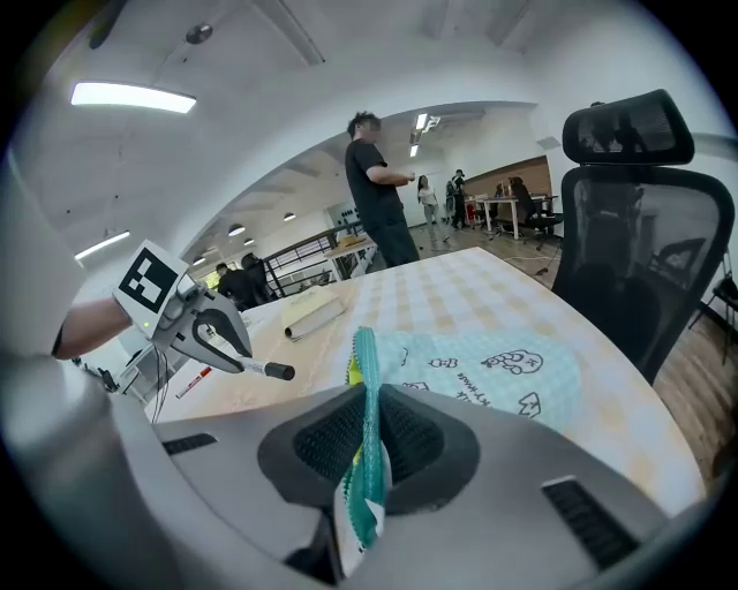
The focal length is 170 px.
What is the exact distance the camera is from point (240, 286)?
2110 millimetres

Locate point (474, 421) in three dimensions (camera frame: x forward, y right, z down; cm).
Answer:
(5.9, 4.3, 5.2)

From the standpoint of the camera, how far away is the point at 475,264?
1.399ft

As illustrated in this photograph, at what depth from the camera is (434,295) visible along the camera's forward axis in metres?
0.370

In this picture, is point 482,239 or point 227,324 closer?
point 227,324

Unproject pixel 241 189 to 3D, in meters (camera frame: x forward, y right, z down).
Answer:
(2.308, -2.326, -1.931)

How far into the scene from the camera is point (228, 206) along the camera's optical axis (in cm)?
252.9

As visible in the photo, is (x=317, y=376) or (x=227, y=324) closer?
(x=227, y=324)

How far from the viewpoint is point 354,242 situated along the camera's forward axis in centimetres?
207.1

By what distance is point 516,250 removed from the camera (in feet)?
8.128

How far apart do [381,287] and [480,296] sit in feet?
0.880

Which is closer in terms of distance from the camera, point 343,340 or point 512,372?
point 512,372

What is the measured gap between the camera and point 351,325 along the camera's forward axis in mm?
376

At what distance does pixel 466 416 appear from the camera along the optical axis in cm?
6.3

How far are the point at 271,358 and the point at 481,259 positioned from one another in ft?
1.970

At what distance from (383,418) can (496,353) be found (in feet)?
0.550

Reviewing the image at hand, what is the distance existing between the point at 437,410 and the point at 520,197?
3960 millimetres

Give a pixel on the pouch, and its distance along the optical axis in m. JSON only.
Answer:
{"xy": [491, 368], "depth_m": 0.168}
